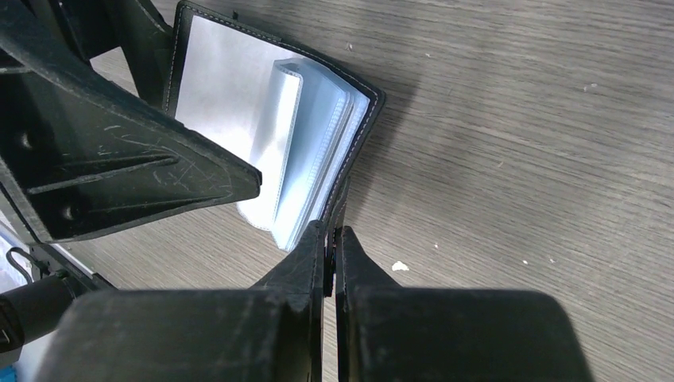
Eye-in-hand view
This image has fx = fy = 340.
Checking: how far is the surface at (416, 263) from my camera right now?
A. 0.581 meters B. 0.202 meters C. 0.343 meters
B.
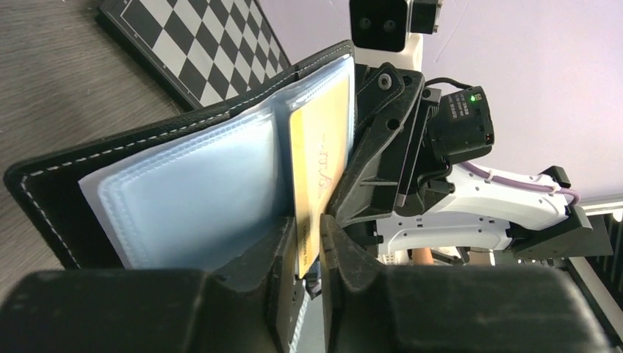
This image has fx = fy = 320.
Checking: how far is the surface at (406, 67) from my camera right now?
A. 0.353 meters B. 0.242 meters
B.
